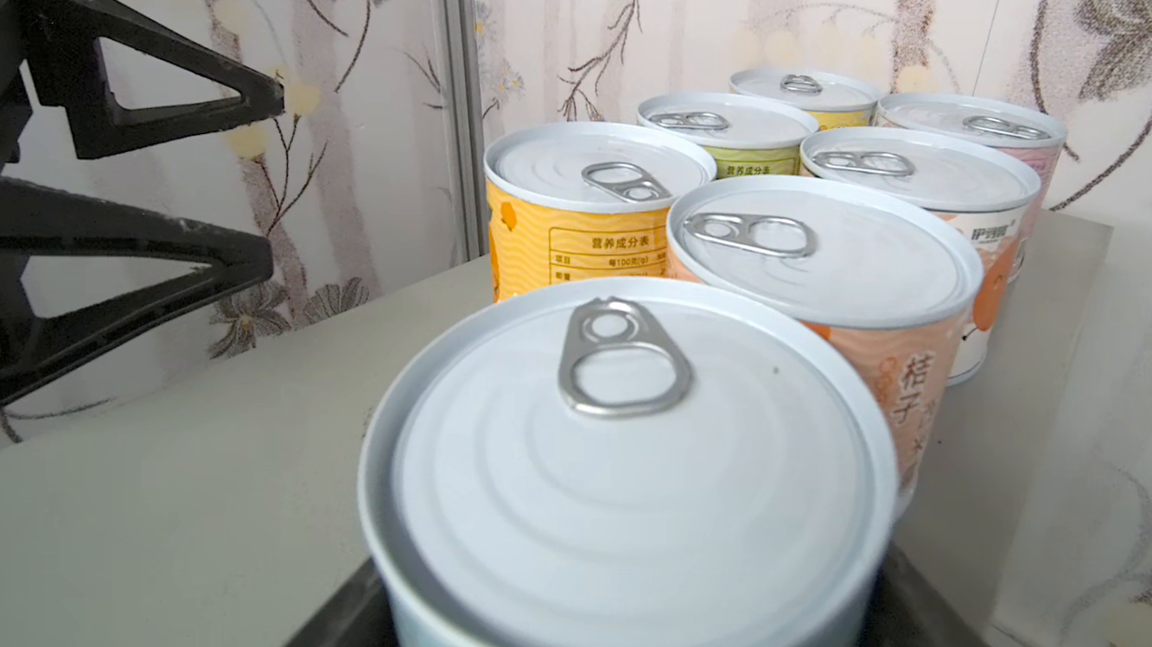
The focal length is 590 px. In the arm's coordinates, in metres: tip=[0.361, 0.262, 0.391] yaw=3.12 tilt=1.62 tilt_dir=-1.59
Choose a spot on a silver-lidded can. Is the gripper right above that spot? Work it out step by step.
Silver-lidded can: at (614, 445)
Where the gripper would land: (626, 573)
Error right in the picture ≈ -0.002 m
Error up in the picture ≈ -0.001 m
Picture right, in the arm's axes = (cos(yaw), sin(yaw)) = (cos(3.12), sin(3.12)) = (-1.000, 0.022)
Picture up, in the arm's axes = (-sin(yaw), cos(yaw)) = (-0.022, -1.000)
Move = error right · picture right + error up · picture up = -0.002 · (-1.000, 0.022) + (-0.001) · (-0.022, -1.000) = (0.002, 0.001) m
New position = tip + move = (0.361, 0.262) + (0.002, 0.001) = (0.363, 0.263) m
Distance to move = √(0.002² + 0.001²) = 0.002 m
Lined up (within 0.02 m)? 0.002 < 0.02, so yes
